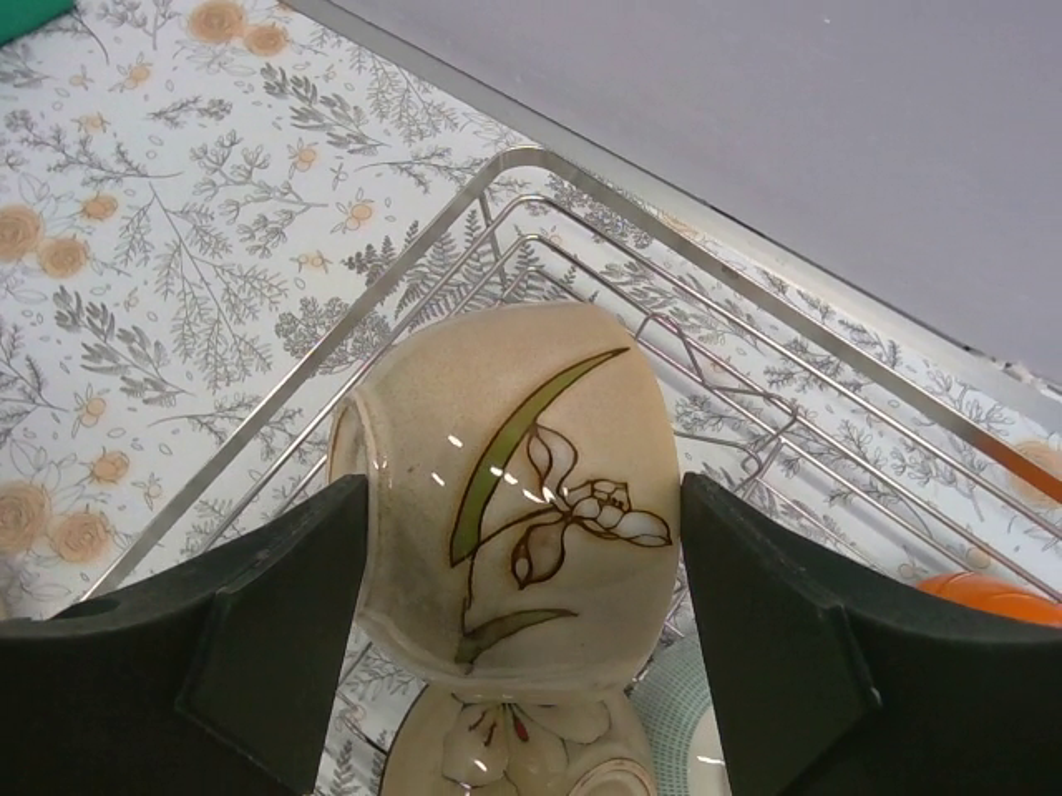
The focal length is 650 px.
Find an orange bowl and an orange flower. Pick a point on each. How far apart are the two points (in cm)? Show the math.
Orange bowl: at (983, 592), depth ≈ 30.0 cm
Orange flower: at (60, 256), depth ≈ 40.0 cm
Difference across the image ≈ 53.4 cm
Depth difference = 40.0 - 30.0 = 10.0 cm
Straight-line distance = sqrt(difference across the image^2 + depth difference^2) = sqrt(53.4^2 + 10.0^2) = 54.3 cm
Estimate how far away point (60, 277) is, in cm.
39.6
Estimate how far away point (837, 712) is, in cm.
7.2
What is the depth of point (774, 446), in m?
0.374
